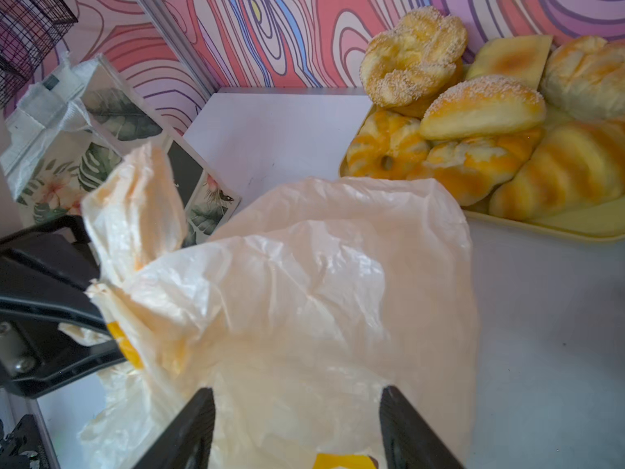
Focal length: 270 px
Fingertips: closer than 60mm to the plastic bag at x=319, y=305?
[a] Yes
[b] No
[a]

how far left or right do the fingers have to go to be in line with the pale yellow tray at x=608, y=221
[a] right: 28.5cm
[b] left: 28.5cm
[a]

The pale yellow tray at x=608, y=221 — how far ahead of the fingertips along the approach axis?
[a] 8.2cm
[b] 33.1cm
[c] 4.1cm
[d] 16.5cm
[d]

